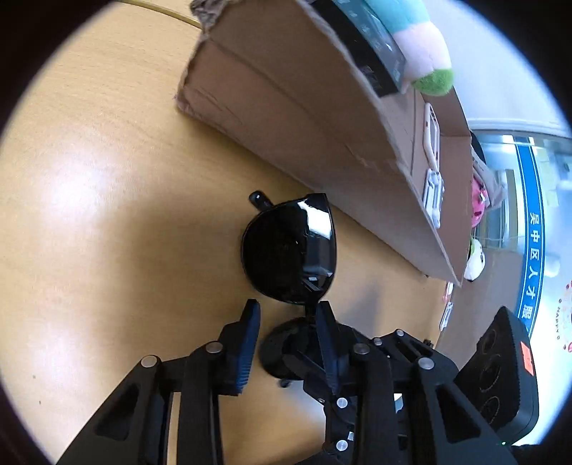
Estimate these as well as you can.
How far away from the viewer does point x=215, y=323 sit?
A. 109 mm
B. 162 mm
A
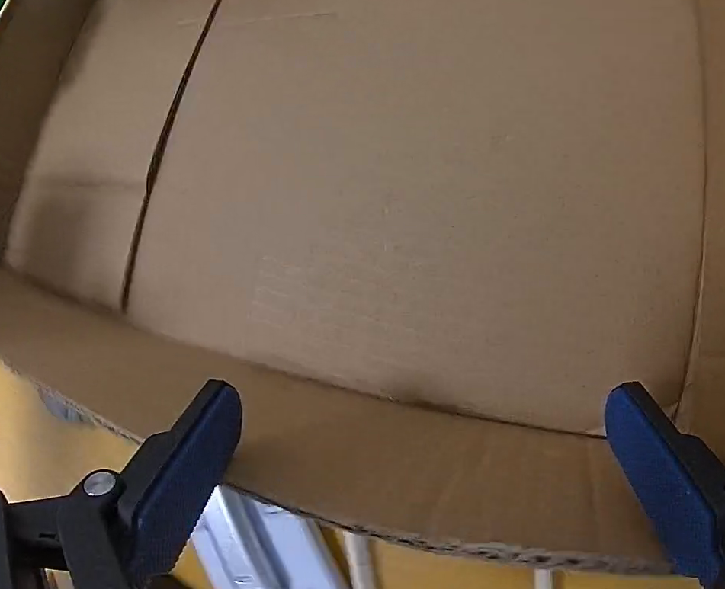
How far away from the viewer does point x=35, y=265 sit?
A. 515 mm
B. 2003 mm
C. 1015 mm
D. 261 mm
D
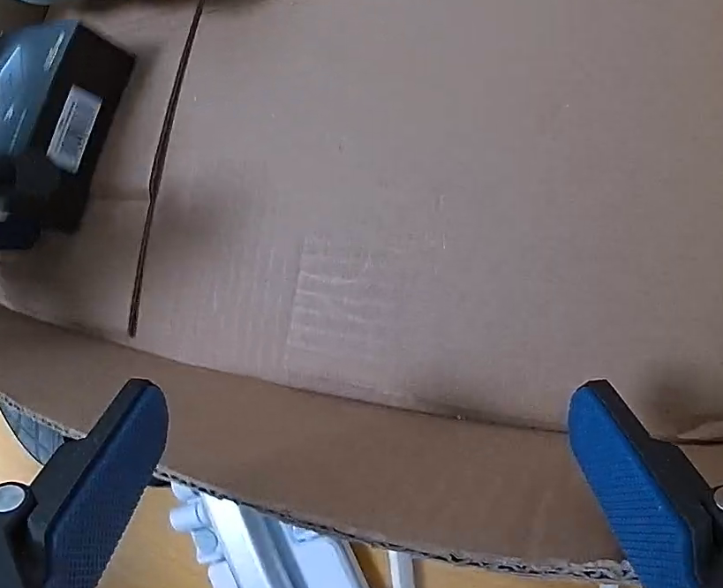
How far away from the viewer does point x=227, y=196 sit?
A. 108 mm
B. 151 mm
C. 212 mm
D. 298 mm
C
